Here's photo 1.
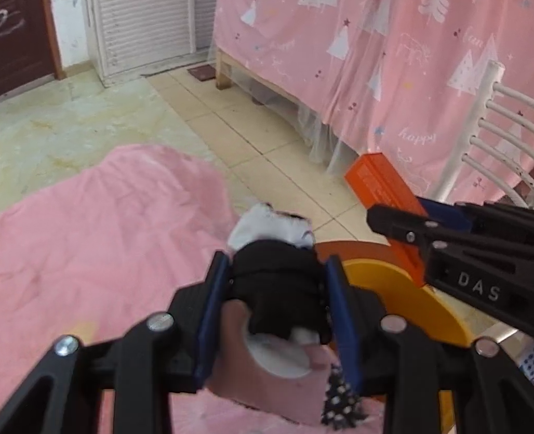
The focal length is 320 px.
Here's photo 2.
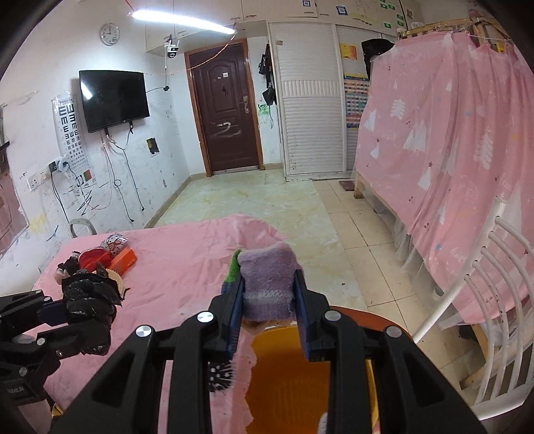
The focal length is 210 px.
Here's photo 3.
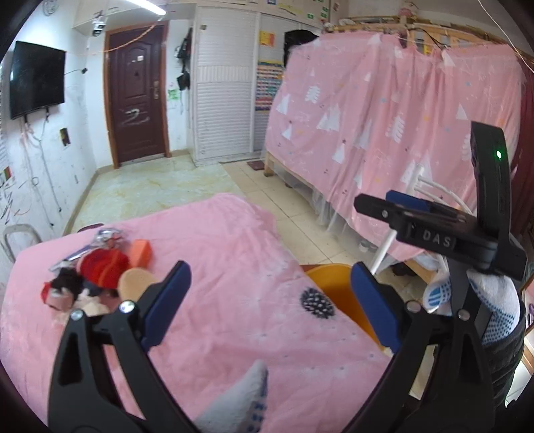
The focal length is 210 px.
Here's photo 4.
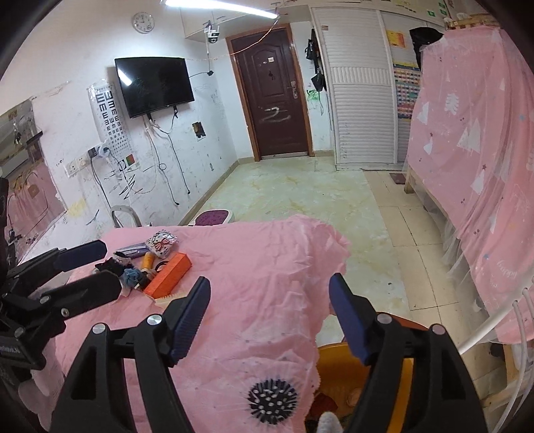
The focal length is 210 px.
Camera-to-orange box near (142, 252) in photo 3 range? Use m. 0.242 m
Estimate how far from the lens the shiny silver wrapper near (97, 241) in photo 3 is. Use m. 0.229 m
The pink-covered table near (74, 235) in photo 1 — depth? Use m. 0.222 m
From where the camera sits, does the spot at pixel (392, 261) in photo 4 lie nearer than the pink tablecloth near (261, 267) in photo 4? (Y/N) N
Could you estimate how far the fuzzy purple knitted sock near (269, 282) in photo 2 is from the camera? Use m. 0.099 m
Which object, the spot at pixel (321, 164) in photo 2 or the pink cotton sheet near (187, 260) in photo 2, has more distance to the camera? the spot at pixel (321, 164) in photo 2
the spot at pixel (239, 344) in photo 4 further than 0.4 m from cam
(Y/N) N
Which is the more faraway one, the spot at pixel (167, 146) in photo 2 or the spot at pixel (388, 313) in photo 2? the spot at pixel (167, 146) in photo 2
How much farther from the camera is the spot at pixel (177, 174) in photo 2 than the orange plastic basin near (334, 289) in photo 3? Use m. 2.126 m
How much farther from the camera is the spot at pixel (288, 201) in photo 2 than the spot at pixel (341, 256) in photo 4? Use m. 1.720 m
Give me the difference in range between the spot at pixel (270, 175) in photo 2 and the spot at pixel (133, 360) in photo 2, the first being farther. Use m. 2.687 m
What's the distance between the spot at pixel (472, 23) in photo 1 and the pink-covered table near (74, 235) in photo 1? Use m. 1.158 m
